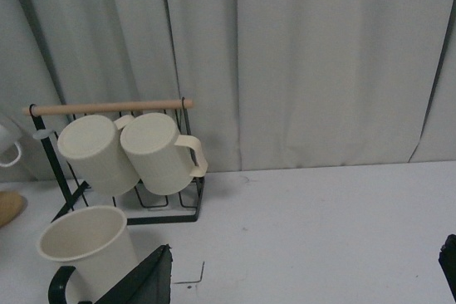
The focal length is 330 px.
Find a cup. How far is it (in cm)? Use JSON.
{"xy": [155, 148], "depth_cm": 41.6}
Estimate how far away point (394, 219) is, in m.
0.52
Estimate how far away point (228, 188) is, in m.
0.60
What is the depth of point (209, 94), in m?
0.54
